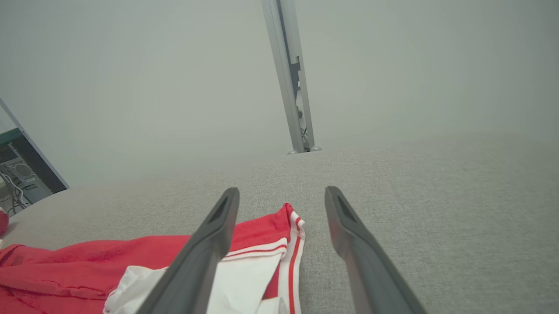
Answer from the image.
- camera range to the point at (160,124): 0.70 metres.
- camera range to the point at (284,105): 0.63 metres.
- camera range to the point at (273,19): 0.54 metres.
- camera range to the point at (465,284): 0.15 metres.
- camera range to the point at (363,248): 0.07 metres.
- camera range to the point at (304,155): 0.39 metres.
